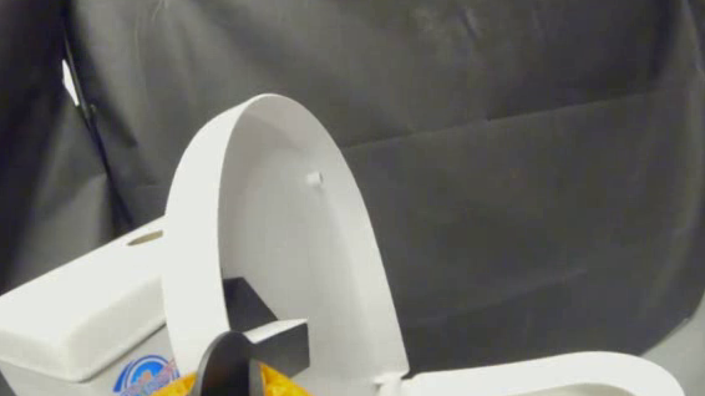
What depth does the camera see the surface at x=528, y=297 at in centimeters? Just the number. 75.6
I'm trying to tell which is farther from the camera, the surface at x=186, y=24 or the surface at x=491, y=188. surface at x=491, y=188
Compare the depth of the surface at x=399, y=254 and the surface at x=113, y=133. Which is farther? surface at x=399, y=254
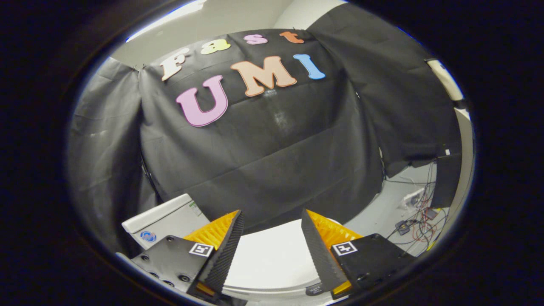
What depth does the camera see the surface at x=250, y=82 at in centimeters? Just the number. 65.4
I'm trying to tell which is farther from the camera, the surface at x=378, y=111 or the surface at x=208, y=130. surface at x=378, y=111
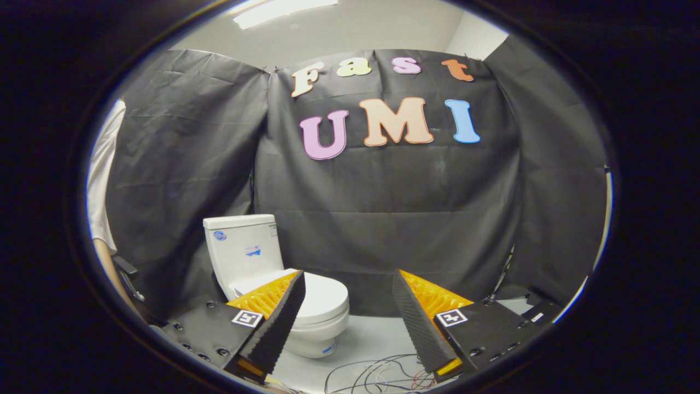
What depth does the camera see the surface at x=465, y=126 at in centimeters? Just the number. 71.3
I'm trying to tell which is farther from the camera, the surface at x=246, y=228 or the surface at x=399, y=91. surface at x=399, y=91
